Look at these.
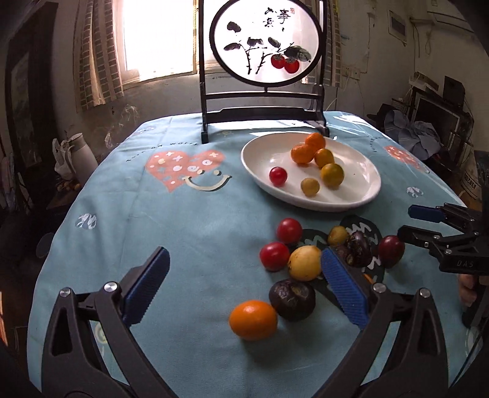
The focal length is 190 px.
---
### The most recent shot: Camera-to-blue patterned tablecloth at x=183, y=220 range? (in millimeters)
236 mm

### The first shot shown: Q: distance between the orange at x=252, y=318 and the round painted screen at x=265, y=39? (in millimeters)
558 mm

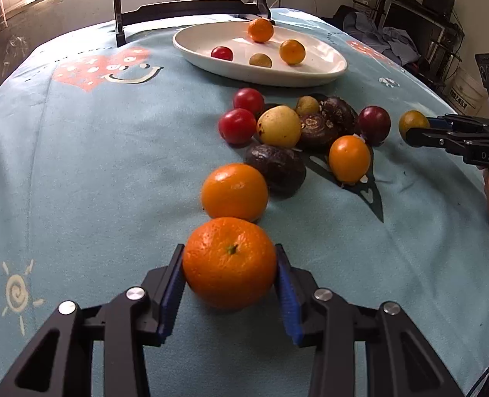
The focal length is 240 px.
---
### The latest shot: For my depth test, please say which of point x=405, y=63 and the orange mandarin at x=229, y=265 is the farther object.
Point x=405, y=63

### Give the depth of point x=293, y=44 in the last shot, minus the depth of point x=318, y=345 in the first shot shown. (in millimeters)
157 mm

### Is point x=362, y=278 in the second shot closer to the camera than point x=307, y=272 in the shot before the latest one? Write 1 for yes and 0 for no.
1

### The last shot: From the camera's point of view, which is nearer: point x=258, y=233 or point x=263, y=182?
Point x=258, y=233

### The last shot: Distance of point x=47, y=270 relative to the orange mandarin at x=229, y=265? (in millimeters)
121 mm

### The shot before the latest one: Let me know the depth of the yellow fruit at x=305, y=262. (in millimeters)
160 mm

